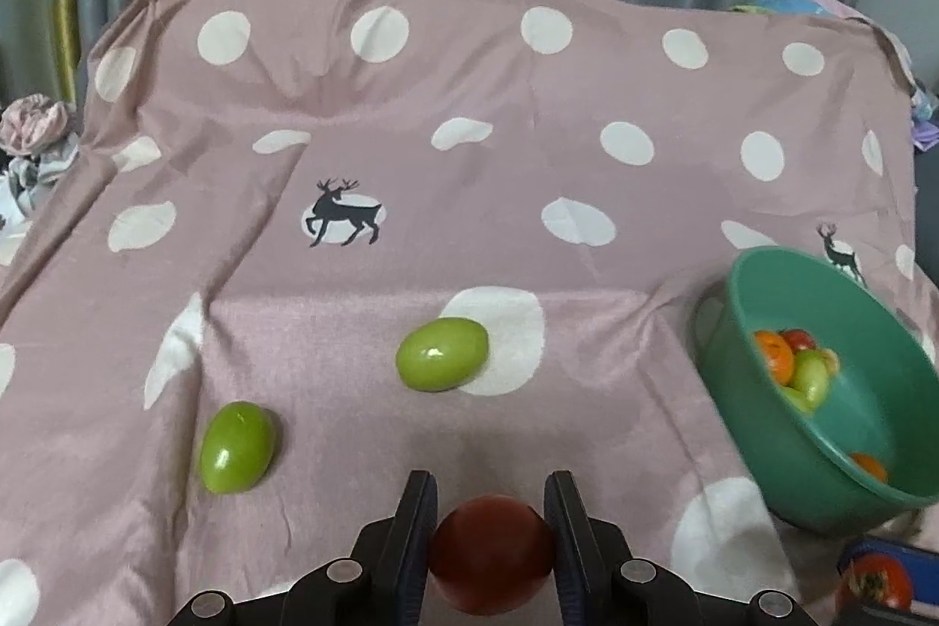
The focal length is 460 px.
### Which half of the picture (left or right) would you mask so that the part of the green bowl at (886, 408) stays visible?
left

### Sweeping a ruler's edge bottom-to-top across the picture, which object does it meet first, the green fruit at (443, 354) or the small dark red tomato at (494, 547)?
the small dark red tomato

